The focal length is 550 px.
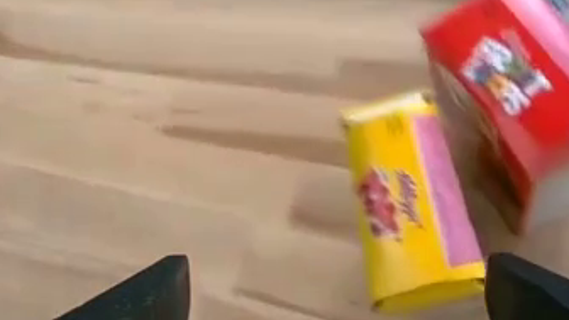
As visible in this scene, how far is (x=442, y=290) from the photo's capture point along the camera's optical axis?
0.18 metres

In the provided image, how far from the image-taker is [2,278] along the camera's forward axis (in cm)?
40.2

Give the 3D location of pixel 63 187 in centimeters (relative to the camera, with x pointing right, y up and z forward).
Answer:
(-16.4, -2.1, 40.9)

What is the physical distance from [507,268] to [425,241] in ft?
0.29

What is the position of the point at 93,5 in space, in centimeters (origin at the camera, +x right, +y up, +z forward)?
(-15.5, 12.5, 45.4)

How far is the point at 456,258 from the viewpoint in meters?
0.18

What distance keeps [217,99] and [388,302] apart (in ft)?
0.77

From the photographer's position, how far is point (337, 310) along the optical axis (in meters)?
0.31

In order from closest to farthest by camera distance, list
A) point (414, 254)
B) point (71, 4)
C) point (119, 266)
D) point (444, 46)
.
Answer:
1. point (414, 254)
2. point (444, 46)
3. point (119, 266)
4. point (71, 4)

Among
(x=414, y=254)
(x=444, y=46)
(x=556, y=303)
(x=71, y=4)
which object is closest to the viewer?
(x=556, y=303)

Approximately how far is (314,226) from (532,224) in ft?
0.40

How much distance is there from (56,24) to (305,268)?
30.1 centimetres

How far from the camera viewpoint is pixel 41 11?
18.65 inches

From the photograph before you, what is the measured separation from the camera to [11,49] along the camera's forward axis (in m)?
0.47

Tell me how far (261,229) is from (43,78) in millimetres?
236

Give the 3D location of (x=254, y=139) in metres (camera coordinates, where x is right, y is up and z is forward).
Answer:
(-0.019, 0.013, 0.365)

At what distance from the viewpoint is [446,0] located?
34.9 centimetres

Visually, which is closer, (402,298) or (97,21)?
(402,298)

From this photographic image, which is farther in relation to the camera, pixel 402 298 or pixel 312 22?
pixel 312 22

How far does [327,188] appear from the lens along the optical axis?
338mm

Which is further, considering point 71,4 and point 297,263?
point 71,4

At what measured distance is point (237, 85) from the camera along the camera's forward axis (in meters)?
0.38

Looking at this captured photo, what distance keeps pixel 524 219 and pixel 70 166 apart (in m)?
0.32
